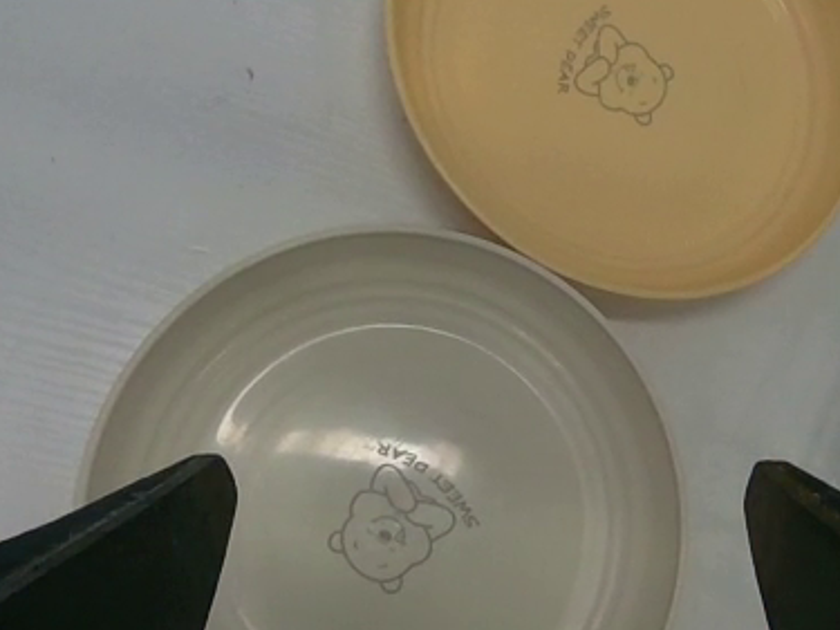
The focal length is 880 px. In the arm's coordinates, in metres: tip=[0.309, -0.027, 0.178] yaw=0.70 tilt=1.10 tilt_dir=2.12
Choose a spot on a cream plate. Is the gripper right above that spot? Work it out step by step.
Cream plate: pixel (402, 530)
Spot straight below the gripper: (372, 508)
Gap right in the picture ≈ 0.010 m
Gap up in the picture ≈ -0.007 m
Picture right, in the arm's axes = (cos(yaw), sin(yaw)) = (cos(0.70), sin(0.70)) = (0.765, 0.644)
Picture up, in the arm's axes = (-sin(yaw), cos(yaw)) = (-0.644, 0.765)
Move = gap right * picture right + gap up * picture up = 0.010 * (0.765, 0.644) + (-0.007) * (-0.644, 0.765) = (0.012, 0.001) m
New position = tip + move = (0.309, -0.027) + (0.012, 0.001) = (0.321, -0.026) m
Distance to move = sqrt(0.012^2 + 0.001^2) = 0.012 m
Lined up (within 0.02 m)? 0.012 < 0.02, so yes
